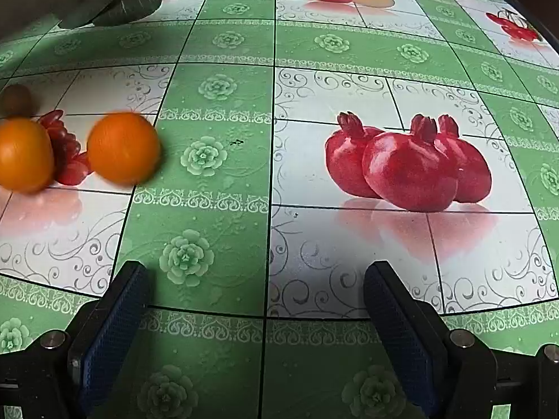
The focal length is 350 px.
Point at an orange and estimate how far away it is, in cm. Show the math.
Position in the image: (124, 143)
Endpoints: (123, 111), (123, 185)
Size in the image = 185 - 111 = 74 px
Physical size ≈ 3.0 cm
Depth = focal length × physical size / size in the image = 350 × 3.0 / 74 = 14.2 cm
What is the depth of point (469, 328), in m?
0.11
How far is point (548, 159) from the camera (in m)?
0.16
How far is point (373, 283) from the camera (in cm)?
10.6
